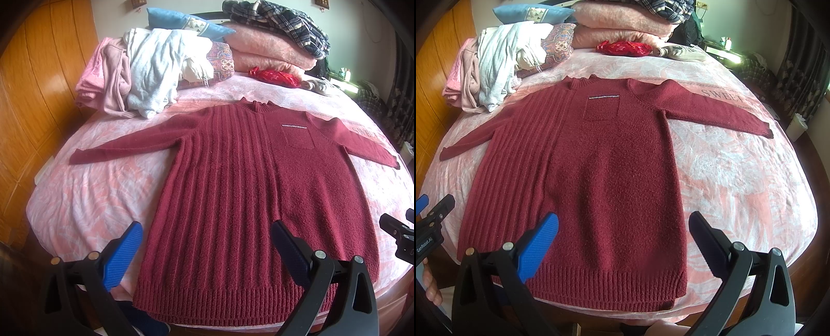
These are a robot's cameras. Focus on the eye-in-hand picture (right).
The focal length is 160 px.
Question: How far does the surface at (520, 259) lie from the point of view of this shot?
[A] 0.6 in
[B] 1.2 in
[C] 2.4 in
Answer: [C]

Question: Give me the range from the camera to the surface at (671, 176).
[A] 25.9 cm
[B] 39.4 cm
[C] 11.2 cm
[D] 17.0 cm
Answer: [A]

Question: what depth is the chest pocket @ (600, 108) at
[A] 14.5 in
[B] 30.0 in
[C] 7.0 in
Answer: [A]

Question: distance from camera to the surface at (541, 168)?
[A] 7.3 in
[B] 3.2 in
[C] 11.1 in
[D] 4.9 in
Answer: [C]

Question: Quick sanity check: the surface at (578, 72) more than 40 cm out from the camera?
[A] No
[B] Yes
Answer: [B]

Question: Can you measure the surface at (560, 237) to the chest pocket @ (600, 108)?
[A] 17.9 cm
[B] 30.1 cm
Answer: [B]

